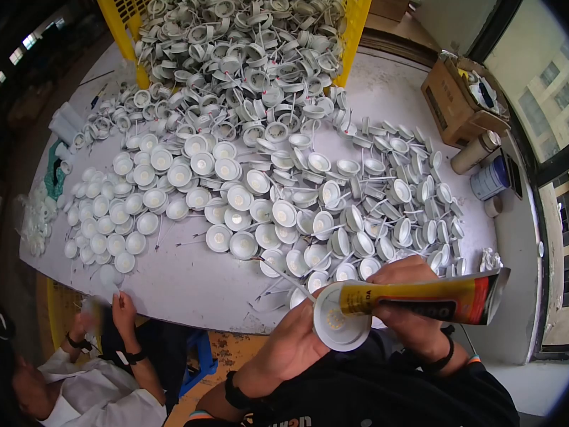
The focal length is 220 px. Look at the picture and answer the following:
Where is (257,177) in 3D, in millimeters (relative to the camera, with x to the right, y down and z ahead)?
(-72, -97, 586)

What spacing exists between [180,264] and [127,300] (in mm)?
190

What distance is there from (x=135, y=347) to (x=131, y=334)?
3.9cm

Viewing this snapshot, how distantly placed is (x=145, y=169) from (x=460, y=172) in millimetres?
1160

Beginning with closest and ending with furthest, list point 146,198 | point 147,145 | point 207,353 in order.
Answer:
1. point 146,198
2. point 147,145
3. point 207,353

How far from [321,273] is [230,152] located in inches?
17.05

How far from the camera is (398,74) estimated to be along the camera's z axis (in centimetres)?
83.3

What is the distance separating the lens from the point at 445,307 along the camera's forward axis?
11.0cm

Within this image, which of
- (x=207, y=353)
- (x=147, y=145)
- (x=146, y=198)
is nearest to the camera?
(x=146, y=198)

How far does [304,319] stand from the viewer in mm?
188

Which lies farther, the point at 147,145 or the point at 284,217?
the point at 147,145

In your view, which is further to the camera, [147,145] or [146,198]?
[147,145]

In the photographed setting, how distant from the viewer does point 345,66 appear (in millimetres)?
602

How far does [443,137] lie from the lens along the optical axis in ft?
2.313

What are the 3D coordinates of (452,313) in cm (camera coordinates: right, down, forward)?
(11.8, 7.1, 10.7)

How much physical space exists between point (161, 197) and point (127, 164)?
20.5cm

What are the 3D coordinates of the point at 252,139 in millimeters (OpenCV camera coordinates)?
(-100, -231, 649)

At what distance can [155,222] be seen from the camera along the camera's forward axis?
0.558 m

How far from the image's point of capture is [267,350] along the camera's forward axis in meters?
0.204

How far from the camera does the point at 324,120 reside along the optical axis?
2.319ft

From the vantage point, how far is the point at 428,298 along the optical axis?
0.118 metres

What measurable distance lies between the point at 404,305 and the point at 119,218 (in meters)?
0.716
